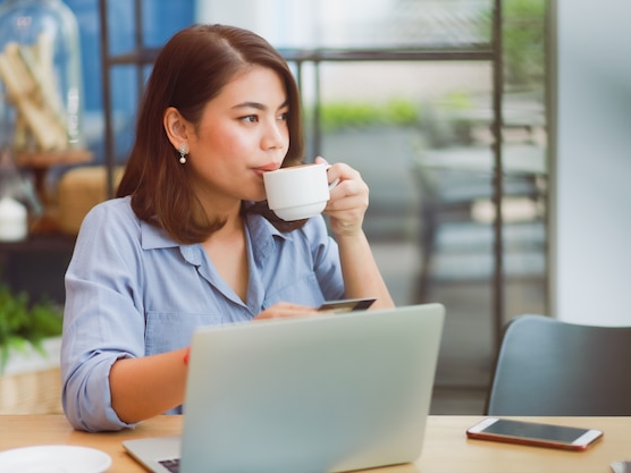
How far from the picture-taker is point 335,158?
388cm

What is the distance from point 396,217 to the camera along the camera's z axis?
409 centimetres

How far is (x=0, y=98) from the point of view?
3250mm

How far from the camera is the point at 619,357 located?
1.85 m

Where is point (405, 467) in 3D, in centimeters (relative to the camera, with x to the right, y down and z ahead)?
(11, 29, 129)

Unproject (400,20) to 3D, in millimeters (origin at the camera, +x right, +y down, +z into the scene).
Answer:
(309, -789, 3810)

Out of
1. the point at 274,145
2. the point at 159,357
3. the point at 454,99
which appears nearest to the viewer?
the point at 159,357

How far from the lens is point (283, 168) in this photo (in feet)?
5.79

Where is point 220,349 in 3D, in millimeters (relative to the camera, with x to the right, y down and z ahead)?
(-98, 117, 1074)

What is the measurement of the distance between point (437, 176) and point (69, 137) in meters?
1.44

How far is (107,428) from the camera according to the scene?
143 centimetres

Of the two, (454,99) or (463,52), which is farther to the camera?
(454,99)

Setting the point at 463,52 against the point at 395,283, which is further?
the point at 395,283

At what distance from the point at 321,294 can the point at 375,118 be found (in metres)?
2.19

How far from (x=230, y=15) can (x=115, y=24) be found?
1.36 feet

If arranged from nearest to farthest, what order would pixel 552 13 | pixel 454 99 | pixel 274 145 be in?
pixel 274 145
pixel 552 13
pixel 454 99

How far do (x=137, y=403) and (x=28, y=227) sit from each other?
2.02 metres

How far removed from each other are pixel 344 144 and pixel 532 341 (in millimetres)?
2174

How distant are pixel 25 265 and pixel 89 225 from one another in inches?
97.2

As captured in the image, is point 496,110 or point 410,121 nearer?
point 496,110

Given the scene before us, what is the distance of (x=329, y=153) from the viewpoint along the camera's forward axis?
3.87m

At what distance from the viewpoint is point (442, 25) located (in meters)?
3.72

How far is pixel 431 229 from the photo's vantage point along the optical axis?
13.4ft
